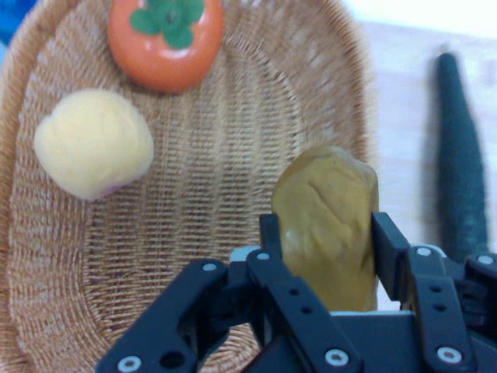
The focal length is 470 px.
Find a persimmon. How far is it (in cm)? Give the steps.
Location: (165, 39)
Opposite edges: (109, 46), (220, 46)
Apparent size = 220 − 109 = 111 px
Actual size ≈ 8.0 cm
Depth = focal length × actual size / apparent size = 470 × 8.0 / 111 = 33.9 cm
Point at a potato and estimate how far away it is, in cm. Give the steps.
Location: (331, 225)
Opposite edges: (279, 228), (370, 228)
Apparent size = 370 − 279 = 91 px
Actual size ≈ 3.6 cm
Depth = focal length × actual size / apparent size = 470 × 3.6 / 91 = 18.6 cm
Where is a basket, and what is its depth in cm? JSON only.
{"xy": [193, 155], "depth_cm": 37.9}
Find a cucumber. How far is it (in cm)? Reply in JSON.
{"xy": [460, 155], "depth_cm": 35.0}
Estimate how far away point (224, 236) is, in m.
0.36
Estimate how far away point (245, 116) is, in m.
0.38
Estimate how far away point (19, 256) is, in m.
0.34
